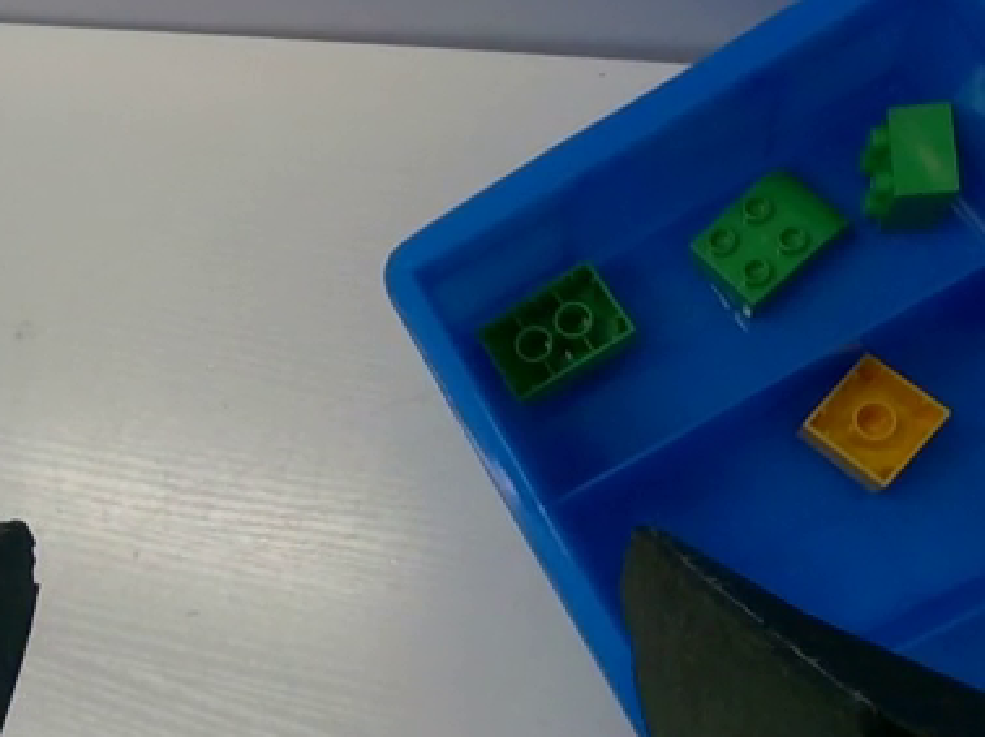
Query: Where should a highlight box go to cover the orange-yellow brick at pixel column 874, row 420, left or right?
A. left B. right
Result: B
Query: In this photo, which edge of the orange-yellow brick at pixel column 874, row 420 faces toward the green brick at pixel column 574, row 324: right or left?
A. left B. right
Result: A
